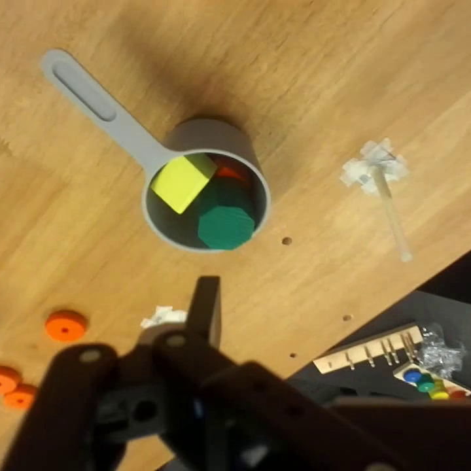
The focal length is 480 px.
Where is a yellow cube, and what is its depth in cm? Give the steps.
Position in the image: (182, 178)
Edges: (168, 163), (200, 191)
Span in the image = √((200 - 168)² + (191 - 163)²) = 43 px
Real span ≈ 2.8 cm
Distance from the camera = focal length · real span / span in the image = 480 · 2.8 / 43 = 31.3 cm
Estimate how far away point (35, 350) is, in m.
0.500
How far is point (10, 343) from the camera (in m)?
0.488
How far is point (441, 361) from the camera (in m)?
0.961
